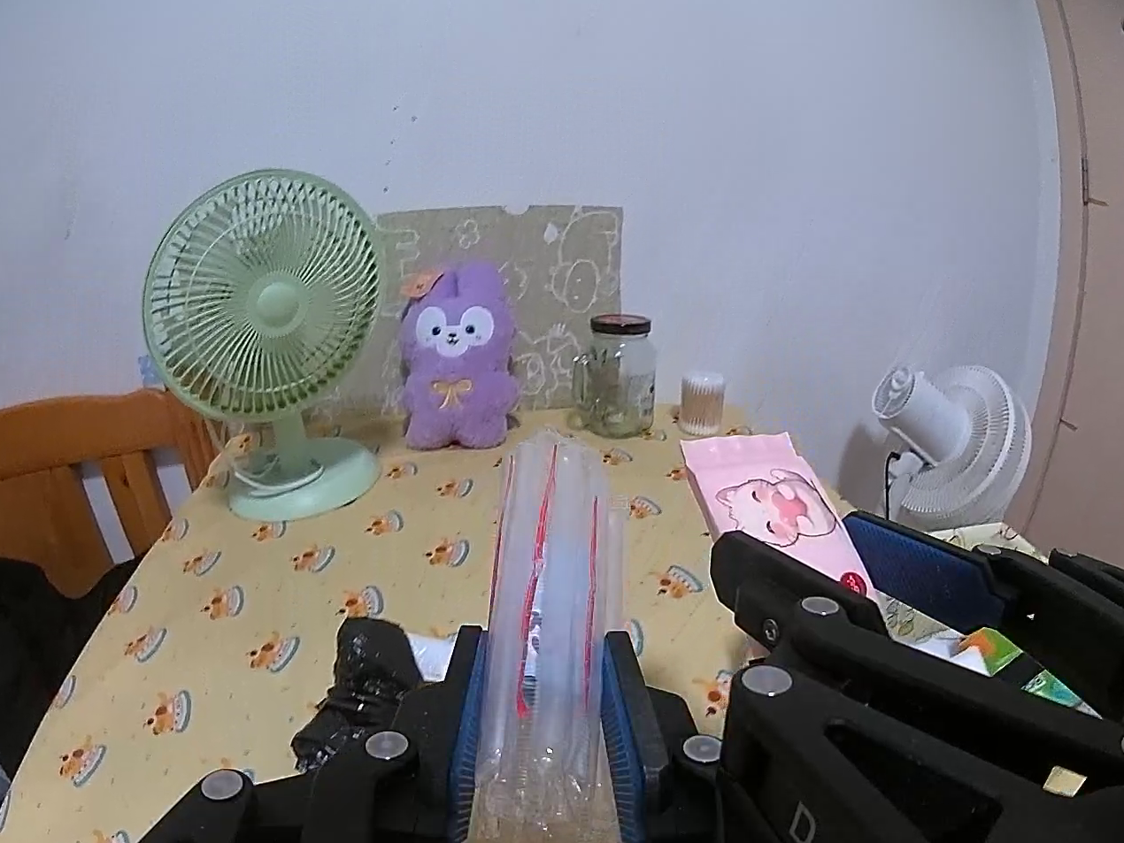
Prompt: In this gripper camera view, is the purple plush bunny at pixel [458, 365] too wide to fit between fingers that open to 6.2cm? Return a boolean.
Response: true

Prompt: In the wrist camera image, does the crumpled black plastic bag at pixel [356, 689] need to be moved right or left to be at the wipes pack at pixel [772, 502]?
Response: right

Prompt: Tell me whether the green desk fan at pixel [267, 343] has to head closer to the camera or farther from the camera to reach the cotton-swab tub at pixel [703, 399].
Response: farther

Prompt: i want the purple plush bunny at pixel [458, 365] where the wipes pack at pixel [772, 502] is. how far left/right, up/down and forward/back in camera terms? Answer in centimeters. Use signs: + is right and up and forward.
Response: [15.5, -15.3, -45.4]

